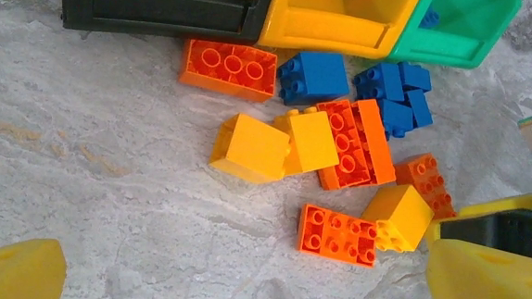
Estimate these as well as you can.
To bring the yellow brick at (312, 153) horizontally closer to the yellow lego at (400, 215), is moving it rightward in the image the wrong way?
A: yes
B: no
B: no
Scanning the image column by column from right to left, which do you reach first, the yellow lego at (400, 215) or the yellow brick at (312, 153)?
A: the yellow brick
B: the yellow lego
B: the yellow lego
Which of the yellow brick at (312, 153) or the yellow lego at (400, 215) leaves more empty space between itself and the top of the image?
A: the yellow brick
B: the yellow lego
B: the yellow lego
